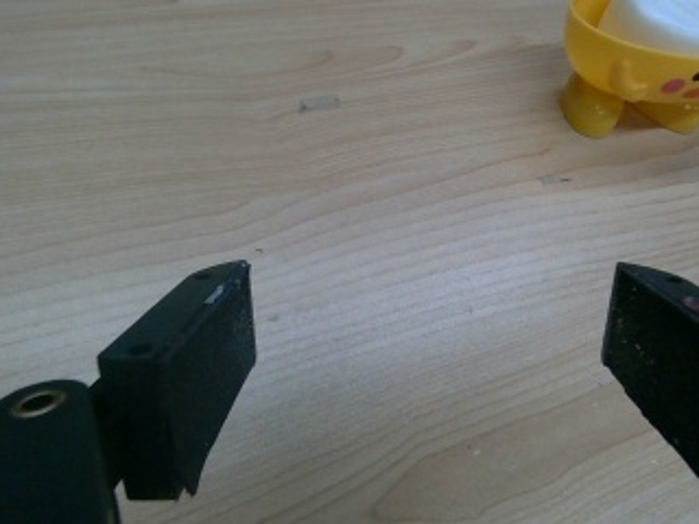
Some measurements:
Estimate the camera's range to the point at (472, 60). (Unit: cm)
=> Approximately 28.0 cm.
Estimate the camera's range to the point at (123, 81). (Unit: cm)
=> Approximately 23.7 cm.
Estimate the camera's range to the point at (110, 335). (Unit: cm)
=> Approximately 17.0 cm.
